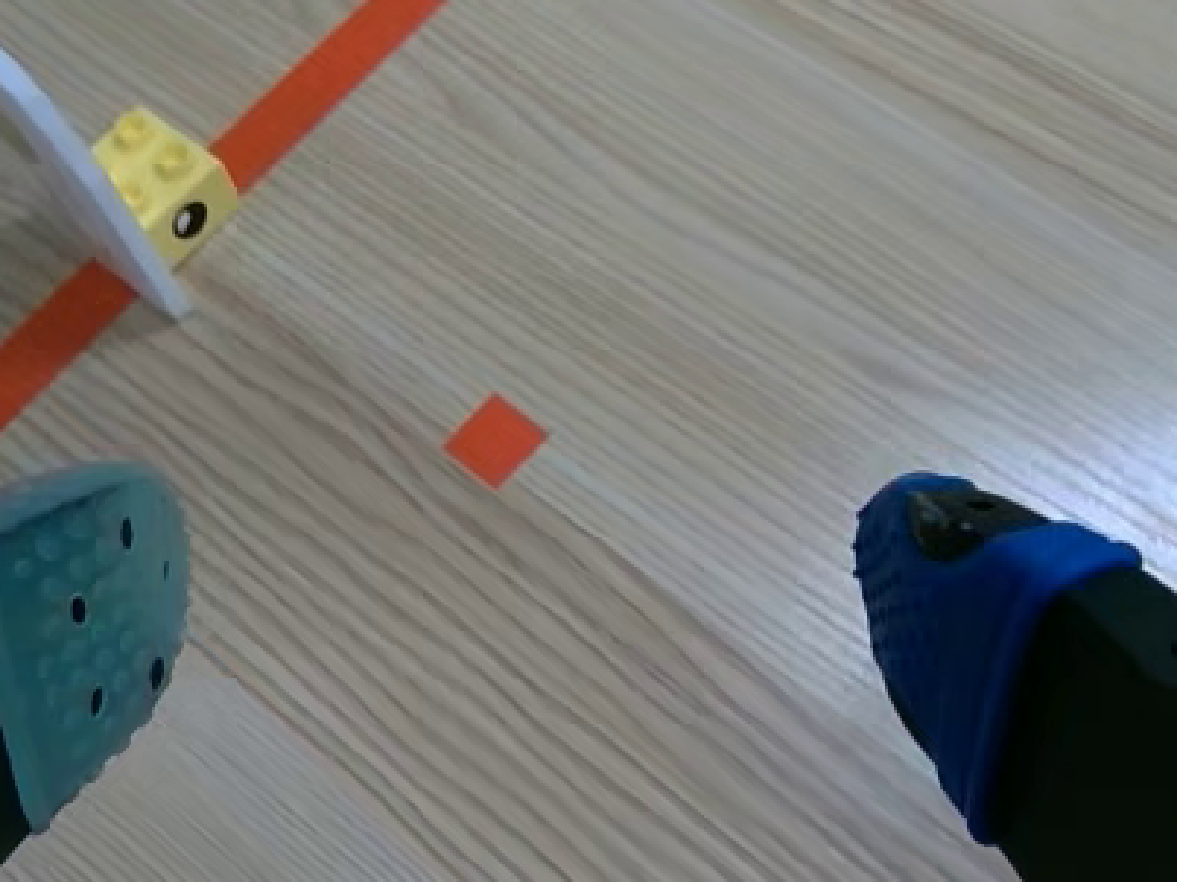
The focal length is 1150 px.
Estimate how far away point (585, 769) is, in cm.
26.2
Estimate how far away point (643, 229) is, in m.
0.31
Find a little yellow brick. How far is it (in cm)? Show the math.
Location: (179, 197)
Edge pixels: (109, 129), (212, 233)
Apparent size = sqrt((212 - 109)^2 + (233 - 129)^2) = 146 px
Real size ≈ 3.7 cm
Distance = focal length * real size / apparent size = 1150 * 3.7 / 146 = 29.1 cm
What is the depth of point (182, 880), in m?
0.26
